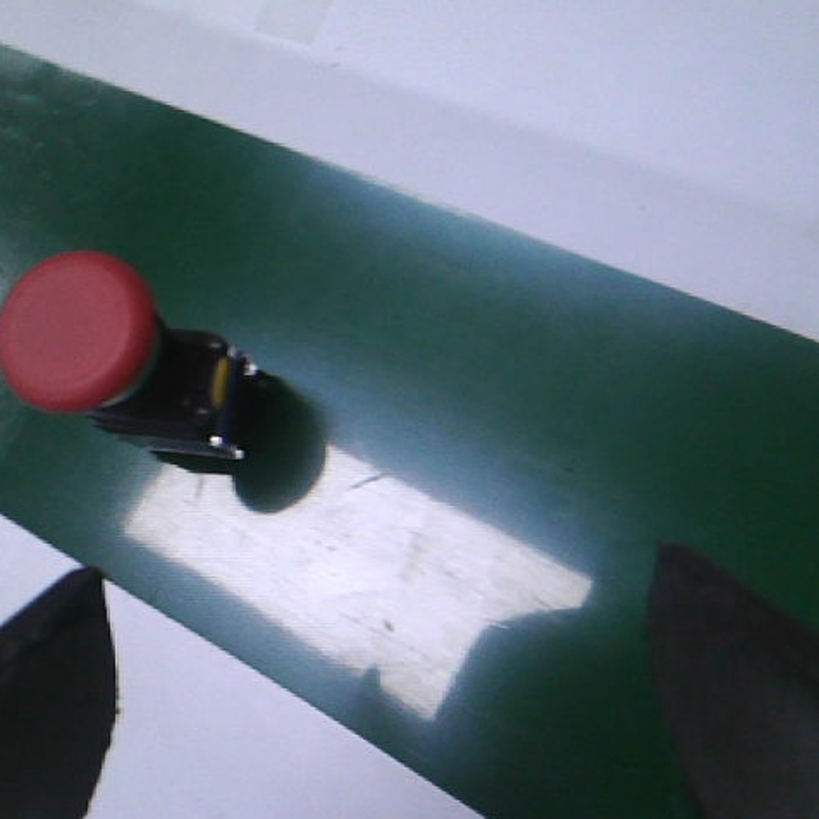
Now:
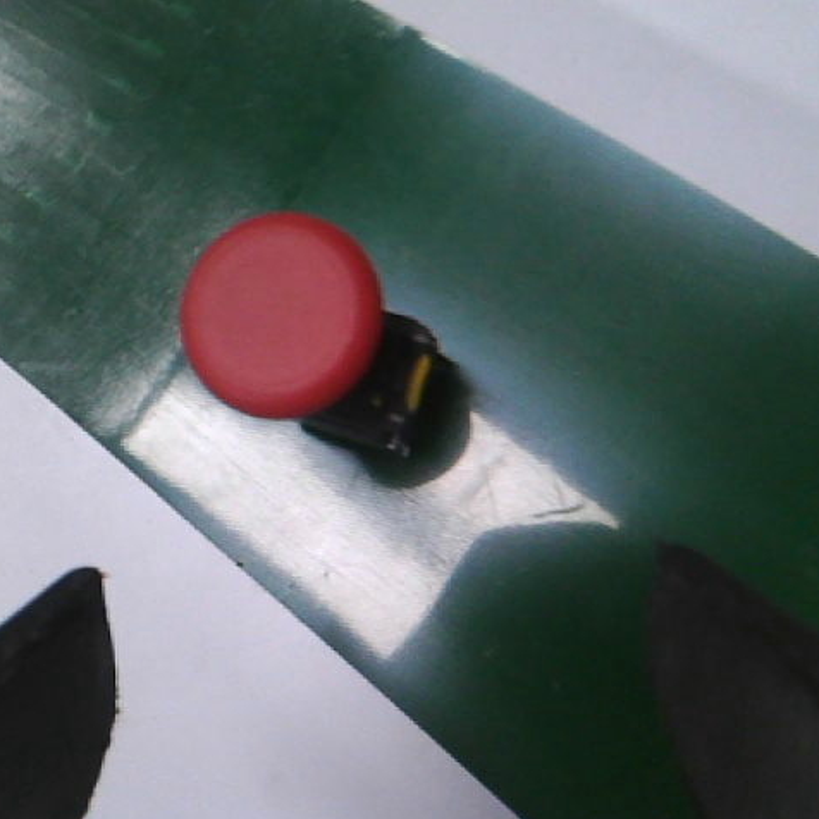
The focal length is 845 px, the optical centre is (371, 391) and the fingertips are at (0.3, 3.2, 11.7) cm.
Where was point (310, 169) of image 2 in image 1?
[133, 242]
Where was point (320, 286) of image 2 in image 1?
[101, 300]
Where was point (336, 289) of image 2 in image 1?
[114, 301]
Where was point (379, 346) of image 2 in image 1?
[158, 342]
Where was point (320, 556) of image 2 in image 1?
[179, 558]
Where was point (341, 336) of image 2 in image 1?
[121, 335]
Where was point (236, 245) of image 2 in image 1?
[32, 281]
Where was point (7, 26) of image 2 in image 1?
out of view
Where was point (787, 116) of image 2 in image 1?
[563, 153]
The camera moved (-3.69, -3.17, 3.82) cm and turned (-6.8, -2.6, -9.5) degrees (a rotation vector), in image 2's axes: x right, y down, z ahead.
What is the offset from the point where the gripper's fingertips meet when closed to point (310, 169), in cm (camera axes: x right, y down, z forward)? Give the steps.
In image 1: (133, 242)
Lens distortion: small
Corrected for the turn = (133, 242) rotated by (6.8, 2.6, 9.5) degrees = (204, 103)
Parallax in x = 204 - 310 = -106 px
Pixels from centre = 204 - 371 = -167 px
Depth = (focal length * move right - pixels from centre * move ahead) / parallax = (845 * (-3.69) - (-167) * 3.82) / (-106) = (-3118.05 - (-637.94)) / (-106) = -2480.11 / (-106) = 23.4 cm
Right of the camera = (x - centre x) * depth / focal length = (310 - 371) * 23.4 / 845 = -1.7 cm
Down from the camera = (y - centre y) * depth / focal length = (169 - 391) * 23.4 / 845 = -6.1 cm
From the fingertips = (right, down, depth) - fingertips = (-1.7, -6.1, 23.4) - (0.3, 3.2, 11.7) = (-2.0, -9.3, 11.7) cm
Would closing now pinch that exact spot? no
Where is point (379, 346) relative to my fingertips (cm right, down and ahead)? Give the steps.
In image 1: (158, 342)
Lens distortion: small
Corrected for the turn = (158, 342) rotated by (6.8, 2.6, 9.5) degrees = (214, 210)
Parallax in x = 214 - 379 = -165 px
Pixels from centre = 214 - 371 = -157 px
Depth = (focal length * move right - pixels from centre * move ahead) / parallax = (845 * (-3.69) - (-157) * 3.82) / (-165) = (-3118.05 - (-599.74)) / (-165) = -2518.31 / (-165) = 15.3 cm
Right of the camera = (x - centre x) * depth / focal length = (379 - 371) * 15.3 / 845 = 0.1 cm
Down from the camera = (y - centre y) * depth / focal length = (346 - 391) * 15.3 / 845 = -0.8 cm
From the fingertips = (right, down, depth) - fingertips = (0.1, -0.8, 15.3) - (0.3, 3.2, 11.7) = (-0.2, -4.0, 3.6) cm
Would closing now pinch that exact spot? no
